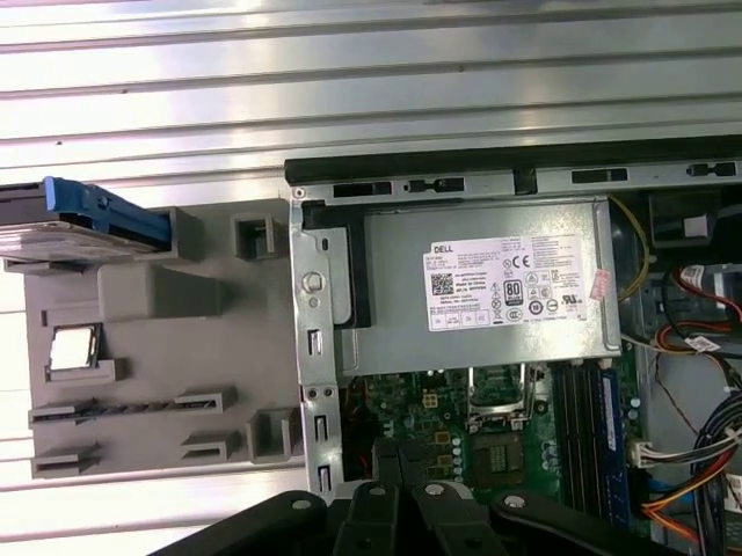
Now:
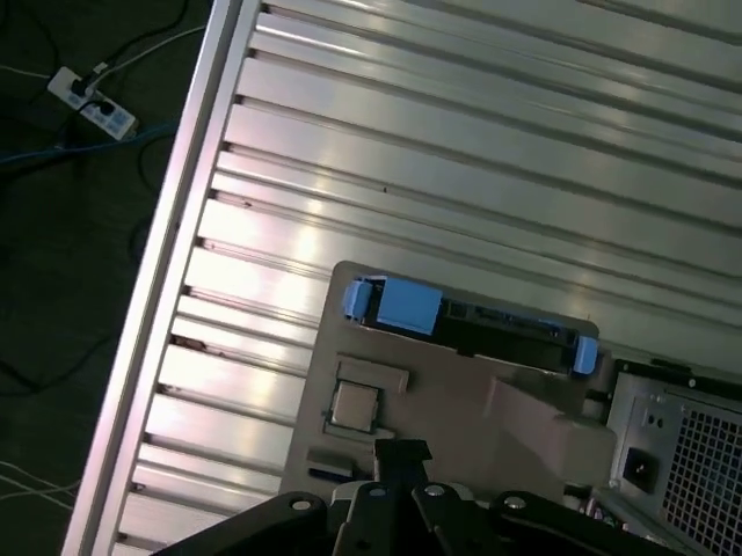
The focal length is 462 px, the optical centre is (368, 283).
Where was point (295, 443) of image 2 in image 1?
[34, 401]
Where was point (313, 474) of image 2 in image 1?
[40, 420]
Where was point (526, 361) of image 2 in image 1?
[20, 221]
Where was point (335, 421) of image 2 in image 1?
[55, 366]
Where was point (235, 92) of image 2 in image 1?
out of view
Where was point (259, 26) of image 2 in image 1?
out of view
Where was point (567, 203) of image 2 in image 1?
[227, 97]
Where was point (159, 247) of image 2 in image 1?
out of view
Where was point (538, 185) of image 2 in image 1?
[194, 90]
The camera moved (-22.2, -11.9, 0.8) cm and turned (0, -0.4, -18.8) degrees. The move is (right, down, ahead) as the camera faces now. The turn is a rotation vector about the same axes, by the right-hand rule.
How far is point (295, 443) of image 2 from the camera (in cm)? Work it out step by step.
Same point in image 1: (34, 401)
Lens distortion: small
Without the rotation = (34, 401) rotated by (0, 0.4, 18.8) degrees = (19, 288)
Disparity in x = 19 − 295 = -276 px
Pixels from centre = 19 − 368 = -349 px
Depth = (focal length × move right − pixels from centre × move ahead) / disparity = (462 × (-22.2) − (-349) × 0.8) / (-276) = (-10256.4 − (-279.2)) / (-276) = -9977.2 / (-276) = 36.1 cm
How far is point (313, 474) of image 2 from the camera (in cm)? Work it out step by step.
Same point in image 1: (40, 420)
Lens distortion: small
Without the rotation = (40, 420) rotated by (0, 0.4, 18.8) degrees = (18, 307)
Disparity in x = 18 − 313 = -295 px
Pixels from centre = 18 − 368 = -350 px
Depth = (focal length × move right − pixels from centre × move ahead) / disparity = (462 × (-22.2) − (-350) × 0.8) / (-295) = (-10256.4 − (-280)) / (-295) = -9976.4 / (-295) = 33.8 cm
